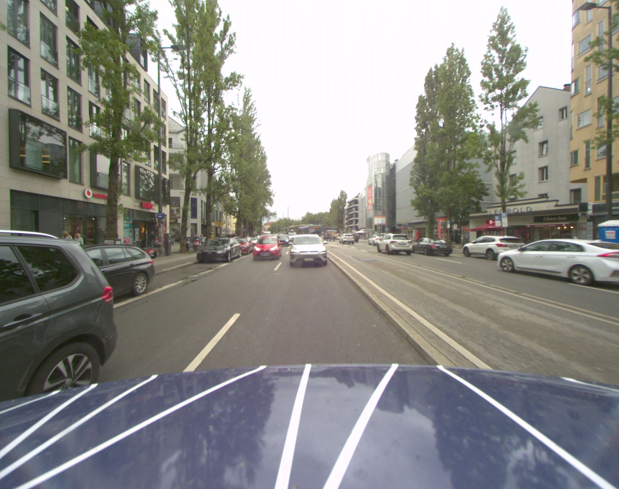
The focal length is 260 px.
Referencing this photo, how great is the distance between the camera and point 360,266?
1209 centimetres

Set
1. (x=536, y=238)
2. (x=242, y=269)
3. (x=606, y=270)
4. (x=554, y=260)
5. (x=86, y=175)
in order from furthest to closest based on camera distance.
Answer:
(x=536, y=238) > (x=86, y=175) > (x=242, y=269) > (x=554, y=260) > (x=606, y=270)

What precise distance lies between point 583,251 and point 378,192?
62001 mm

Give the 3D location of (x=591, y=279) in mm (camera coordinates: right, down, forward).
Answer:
(8469, 1036, 7770)

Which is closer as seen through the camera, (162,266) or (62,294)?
(62,294)

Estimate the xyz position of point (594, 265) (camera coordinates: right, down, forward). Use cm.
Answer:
(842, 62, 761)

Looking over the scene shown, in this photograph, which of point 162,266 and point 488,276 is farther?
point 162,266

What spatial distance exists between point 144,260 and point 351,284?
6194 mm

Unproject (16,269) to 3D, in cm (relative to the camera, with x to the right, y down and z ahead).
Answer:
(-234, 20, 204)

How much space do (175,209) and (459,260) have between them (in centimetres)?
4122

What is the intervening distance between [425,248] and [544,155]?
26.2 m

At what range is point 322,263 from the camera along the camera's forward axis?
42.5 ft

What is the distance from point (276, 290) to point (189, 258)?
12310mm

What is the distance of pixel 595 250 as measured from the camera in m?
7.75

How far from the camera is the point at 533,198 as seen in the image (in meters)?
33.1

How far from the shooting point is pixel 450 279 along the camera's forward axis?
28.0ft

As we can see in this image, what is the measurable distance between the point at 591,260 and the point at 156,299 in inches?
501

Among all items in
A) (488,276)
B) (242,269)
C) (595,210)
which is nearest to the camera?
(488,276)

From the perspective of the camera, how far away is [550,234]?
3061 cm

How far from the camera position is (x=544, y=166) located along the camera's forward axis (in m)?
31.7

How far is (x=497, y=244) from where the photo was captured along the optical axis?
52.4ft

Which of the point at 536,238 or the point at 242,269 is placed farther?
the point at 536,238

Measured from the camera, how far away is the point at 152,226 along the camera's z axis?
28.7 metres
